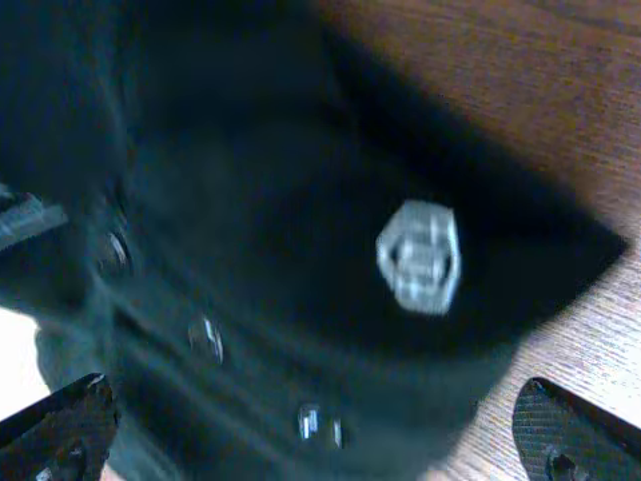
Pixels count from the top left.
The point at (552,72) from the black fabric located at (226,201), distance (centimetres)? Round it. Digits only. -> 11
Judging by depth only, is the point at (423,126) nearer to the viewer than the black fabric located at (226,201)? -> Yes.
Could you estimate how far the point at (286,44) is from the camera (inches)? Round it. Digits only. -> 5
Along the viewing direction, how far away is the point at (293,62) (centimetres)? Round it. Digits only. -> 14
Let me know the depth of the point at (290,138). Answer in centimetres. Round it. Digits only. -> 14
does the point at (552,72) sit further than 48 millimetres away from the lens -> Yes.
